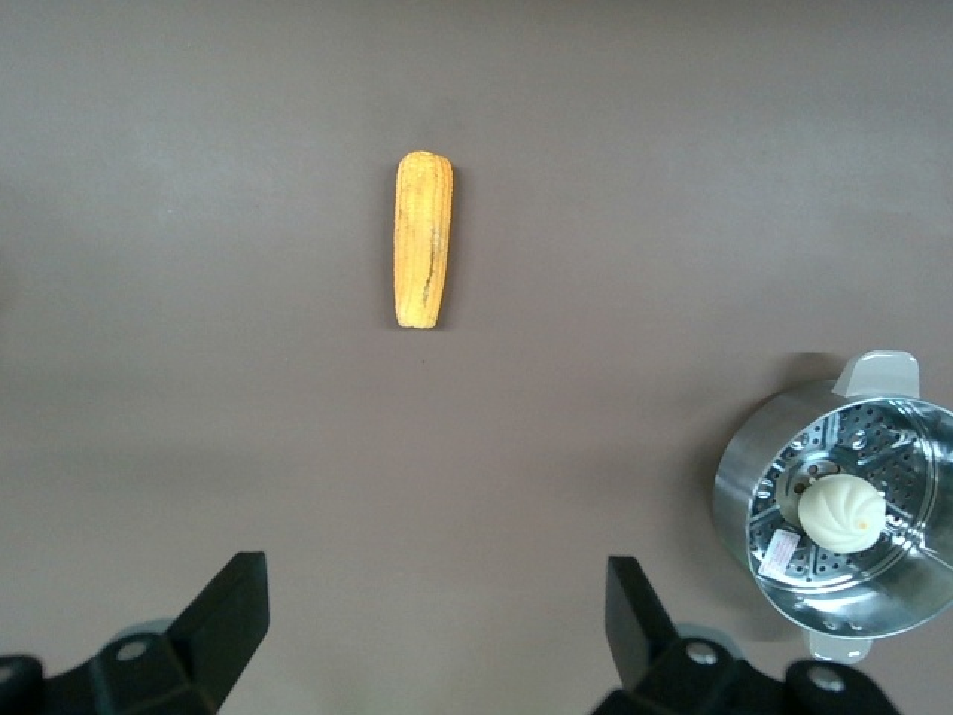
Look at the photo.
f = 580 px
The corn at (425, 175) is positioned to the gripper's left.
For the jaws to point directly at the corn, the camera frame direction is up.
